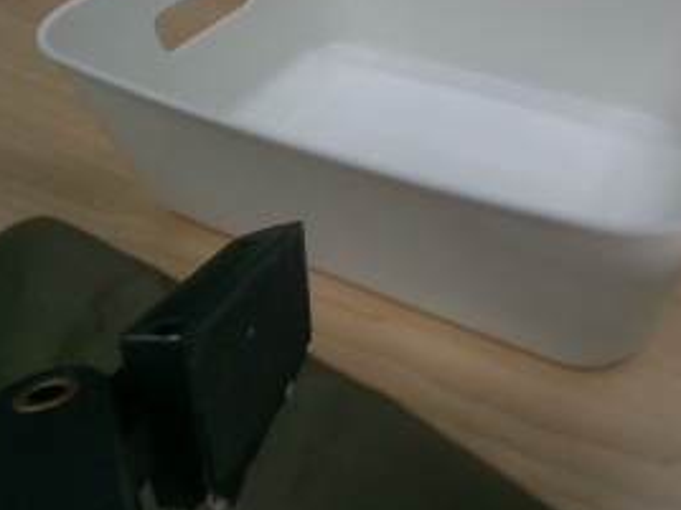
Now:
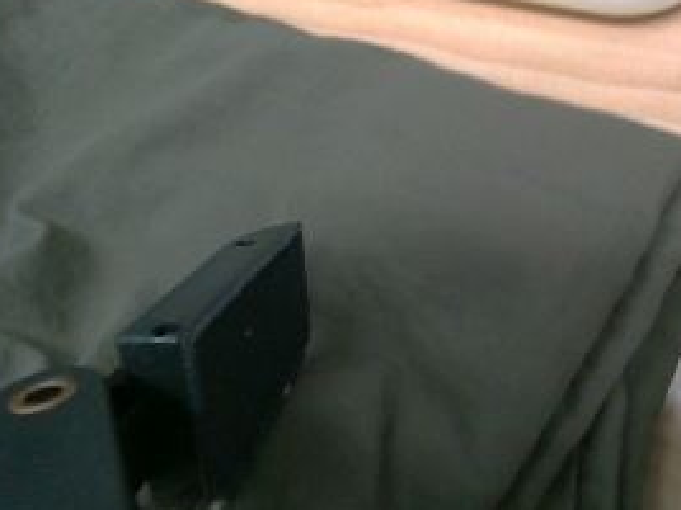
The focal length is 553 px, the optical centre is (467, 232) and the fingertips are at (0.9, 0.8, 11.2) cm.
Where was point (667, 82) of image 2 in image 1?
[600, 436]
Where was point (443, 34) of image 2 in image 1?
[425, 359]
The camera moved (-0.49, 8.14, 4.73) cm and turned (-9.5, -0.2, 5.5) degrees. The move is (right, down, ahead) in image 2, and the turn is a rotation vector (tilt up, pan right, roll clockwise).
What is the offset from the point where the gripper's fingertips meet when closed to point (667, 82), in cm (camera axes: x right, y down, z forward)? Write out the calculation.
In image 1: (600, 436)
Lens distortion: small
Without the rotation = (600, 436) rotated by (9.5, 0.2, -5.5) degrees = (610, 324)
Shift in y = 324 - 82 = 242 px
Pixels from centre = 324 - 232 = 92 px
Depth = (focal length × move down - pixels from centre × move ahead) / shift = (553 × 8.14 - 92 × 4.73) / 242 = (4501.42 - 435.16) / 242 = 4066.26 / 242 = 16.8 cm
Right of the camera = (x - centre x) × depth / focal length = (667 - 467) × 16.8 / 553 = 6.1 cm
Down from the camera = (y - centre y) × depth / focal length = (82 - 232) × 16.8 / 553 = -4.6 cm
Offset = (right, down, depth) - fingertips = (6.1, -4.6, 16.8) - (0.9, 0.8, 11.2) = (5.2, -5.4, 5.6) cm
Between the fingers? no
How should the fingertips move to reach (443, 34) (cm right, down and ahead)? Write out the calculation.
In image 1: (425, 359)
Lens distortion: small
Without the rotation = (425, 359) rotated by (9.5, 0.2, -5.5) degrees = (436, 269)
Shift in y = 269 - 34 = 235 px
Pixels from centre = 269 - 232 = 37 px
Depth = (focal length × move down - pixels from centre × move ahead) / shift = (553 × 8.14 - 37 × 4.73) / 235 = (4501.42 - 175.01) / 235 = 4326.41 / 235 = 18.4 cm
Right of the camera = (x - centre x) × depth / focal length = (443 - 467) × 18.4 / 553 = -0.8 cm
Down from the camera = (y - centre y) × depth / focal length = (34 - 232) × 18.4 / 553 = -6.6 cm
Offset = (right, down, depth) - fingertips = (-0.8, -6.6, 18.4) - (0.9, 0.8, 11.2) = (-1.7, -7.4, 7.2) cm
Between the fingers? no
